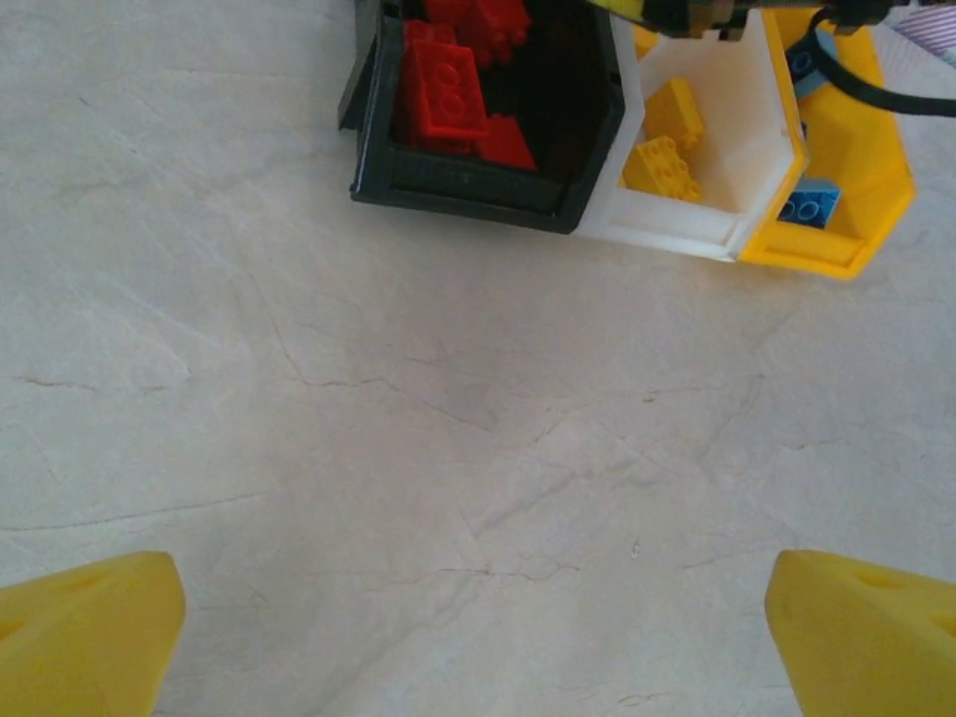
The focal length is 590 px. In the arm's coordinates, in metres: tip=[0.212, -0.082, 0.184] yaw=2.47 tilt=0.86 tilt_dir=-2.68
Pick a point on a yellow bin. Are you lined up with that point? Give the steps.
Yellow bin: at (858, 185)
Where the gripper would land, going straight down: (288, 561)
Error right in the image: about 0.357 m
Error up in the image: about 0.244 m
Image right, in the arm's axes = (cos(yaw), sin(yaw)) = (cos(2.47), sin(2.47)) = (-0.783, 0.622)
Image up, in the arm's axes = (-sin(yaw), cos(yaw)) = (-0.622, -0.783)
Move = error right * image right + error up * image up = 0.357 * (-0.783, 0.622) + 0.244 * (-0.622, -0.783) = (-0.431, 0.031) m
Goal = tip + move = (0.212, -0.082) + (-0.431, 0.031) = (-0.219, -0.051) m
Length of the move = sqrt((-0.431)^2 + 0.031^2) = 0.432 m
Lined up (within 0.02 m)? 0.432 >= 0.02, so no
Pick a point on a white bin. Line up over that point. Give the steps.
White bin: at (674, 227)
Where the gripper would land, going straight down: (288, 561)
Error right in the image: about 0.190 m
Error up in the image: about 0.176 m
Image right, in the arm's axes = (cos(yaw), sin(yaw)) = (cos(2.47), sin(2.47)) = (-0.783, 0.622)
Image up, in the arm's axes = (-sin(yaw), cos(yaw)) = (-0.622, -0.783)
Move = error right * image right + error up * image up = 0.190 * (-0.783, 0.622) + 0.176 * (-0.622, -0.783) = (-0.258, -0.020) m
Goal = tip + move = (0.212, -0.082) + (-0.258, -0.020) = (-0.046, -0.102) m
Length of the move = sqrt((-0.258)^2 + (-0.020)^2) = 0.259 m
Lined up before moving (within 0.02 m)? 0.259 >= 0.02, so no
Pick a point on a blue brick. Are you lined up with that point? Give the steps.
Blue brick: at (808, 205)
Where the gripper would land, going straight down: (288, 561)
Error right in the image: about 0.306 m
Error up in the image: about 0.218 m
Image right, in the arm's axes = (cos(yaw), sin(yaw)) = (cos(2.47), sin(2.47)) = (-0.783, 0.622)
Image up, in the arm's axes = (-sin(yaw), cos(yaw)) = (-0.622, -0.783)
Move = error right * image right + error up * image up = 0.306 * (-0.783, 0.622) + 0.218 * (-0.622, -0.783) = (-0.375, 0.020) m
Goal = tip + move = (0.212, -0.082) + (-0.375, 0.020) = (-0.163, -0.062) m
Length of the move = sqrt((-0.375)^2 + 0.020^2) = 0.376 m
Lined up (within 0.02 m)? 0.376 >= 0.02, so no
